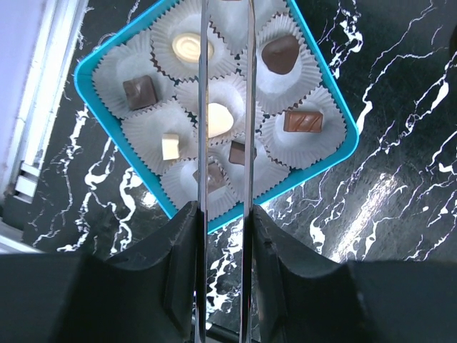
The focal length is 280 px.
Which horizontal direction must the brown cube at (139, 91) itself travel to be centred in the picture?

right

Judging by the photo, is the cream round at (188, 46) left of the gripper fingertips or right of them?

left

